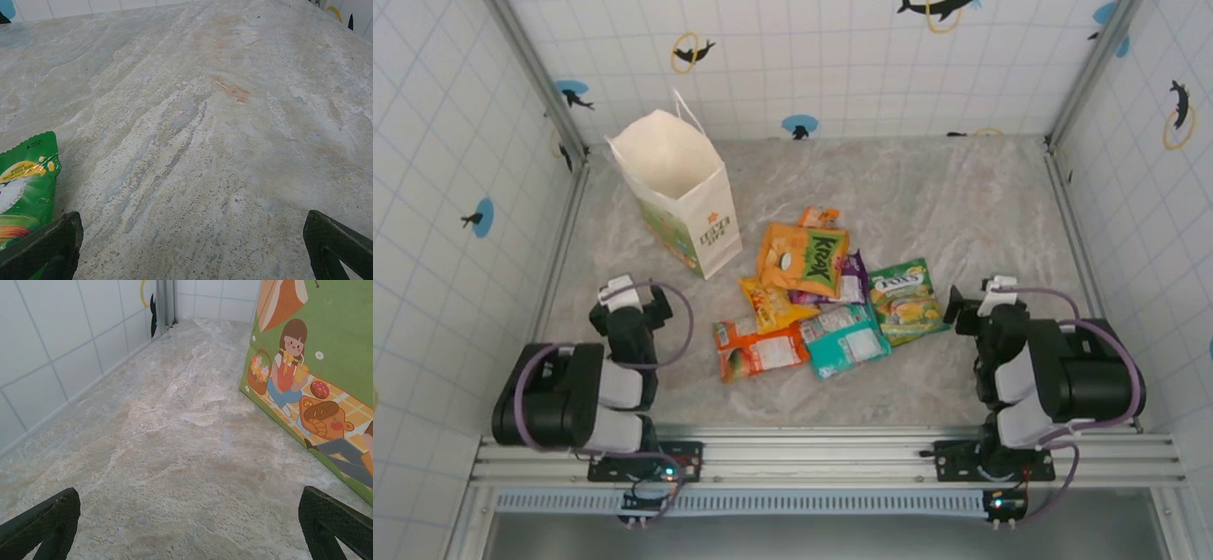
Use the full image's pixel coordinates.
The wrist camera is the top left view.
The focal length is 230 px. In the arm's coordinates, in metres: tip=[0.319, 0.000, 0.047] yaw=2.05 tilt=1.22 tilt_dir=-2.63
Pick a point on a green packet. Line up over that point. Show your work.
Green packet: at (23, 186)
Going straight down, the gripper lands at: (199, 255)
Gap right in the picture: about -0.101 m
Gap up in the picture: about 0.031 m
Picture right, in the arm's axes = (cos(yaw), sin(yaw)) = (cos(2.05), sin(2.05)) = (-0.461, 0.887)
Picture up, in the arm's axes = (-sin(yaw), cos(yaw)) = (-0.887, -0.461)
Move = gap right * picture right + gap up * picture up = -0.101 * (-0.461, 0.887) + 0.031 * (-0.887, -0.461) = (0.019, -0.104) m
Target = tip + move = (0.319, 0.000) + (0.019, -0.104) = (0.338, -0.104) m
Length of the move = sqrt(0.019^2 + (-0.104)^2) = 0.106 m
Already lined up (within 0.02 m)? 0.106 >= 0.02, so no
